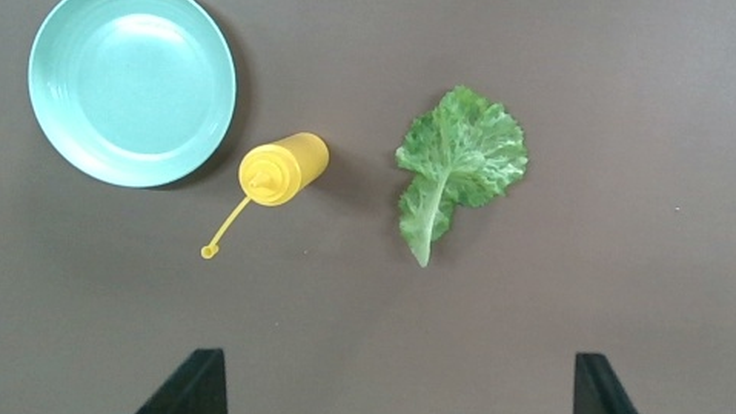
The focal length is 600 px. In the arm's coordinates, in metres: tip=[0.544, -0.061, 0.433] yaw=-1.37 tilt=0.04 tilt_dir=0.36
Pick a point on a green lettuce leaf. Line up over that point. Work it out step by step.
Green lettuce leaf: pixel (463, 148)
Where the gripper would land: (432, 178)
Error right in the image ≈ 0.030 m
Error up in the image ≈ 0.029 m
Image right, in the arm's axes = (cos(yaw), sin(yaw)) = (cos(-1.37), sin(-1.37)) = (0.199, -0.980)
Image up, in the arm's axes = (-sin(yaw), cos(yaw)) = (0.980, 0.199)
Move = error right × image right + error up × image up = 0.030 × (0.199, -0.980) + 0.029 × (0.980, 0.199) = (0.034, -0.024) m
Goal = tip + move = (0.544, -0.061) + (0.034, -0.024) = (0.578, -0.085) m
Length of the move = √(0.034² + (-0.024)²) = 0.042 m
Lined up before the move (within 0.02 m)? 0.042 ≥ 0.02, so no
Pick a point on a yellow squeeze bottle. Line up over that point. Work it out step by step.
Yellow squeeze bottle: pixel (278, 170)
Where the gripper would land: (432, 178)
Error right in the image ≈ -0.113 m
Error up in the image ≈ 0.023 m
Image right, in the arm's axes = (cos(yaw), sin(yaw)) = (cos(-1.37), sin(-1.37)) = (0.199, -0.980)
Image up, in the arm's axes = (-sin(yaw), cos(yaw)) = (0.980, 0.199)
Move = error right × image right + error up × image up = -0.113 × (0.199, -0.980) + 0.023 × (0.980, 0.199) = (0.000, 0.115) m
Goal = tip + move = (0.544, -0.061) + (0.000, 0.115) = (0.544, 0.054) m
Length of the move = √(0.000² + 0.115²) = 0.115 m
Lined up before the move (within 0.02 m)? 0.115 ≥ 0.02, so no
